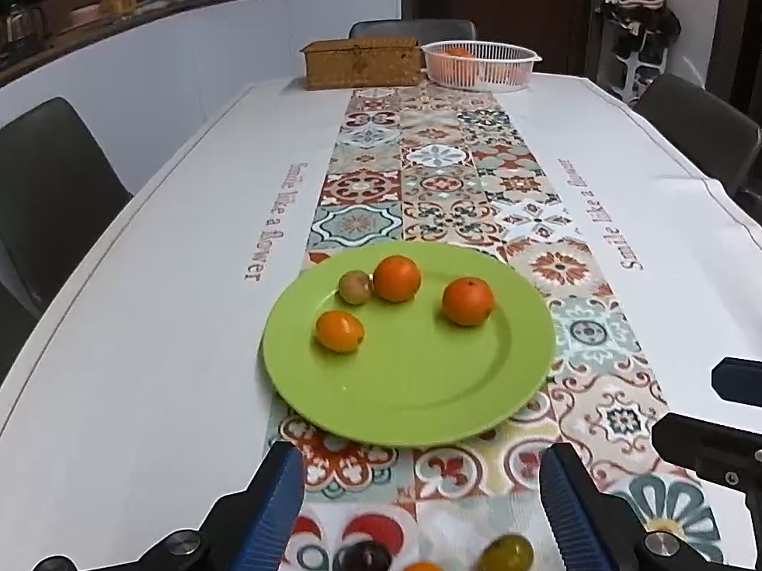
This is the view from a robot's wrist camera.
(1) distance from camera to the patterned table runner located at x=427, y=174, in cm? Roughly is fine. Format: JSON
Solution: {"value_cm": 60}
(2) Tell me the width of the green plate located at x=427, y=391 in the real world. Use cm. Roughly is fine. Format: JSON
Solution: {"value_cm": 22}
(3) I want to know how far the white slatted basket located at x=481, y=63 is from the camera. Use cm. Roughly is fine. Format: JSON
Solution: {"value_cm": 89}
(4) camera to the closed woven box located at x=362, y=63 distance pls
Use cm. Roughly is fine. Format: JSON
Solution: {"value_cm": 91}
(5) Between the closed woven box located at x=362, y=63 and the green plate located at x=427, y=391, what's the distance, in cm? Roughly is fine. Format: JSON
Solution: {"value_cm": 86}
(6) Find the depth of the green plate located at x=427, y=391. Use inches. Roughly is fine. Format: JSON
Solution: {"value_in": 13}
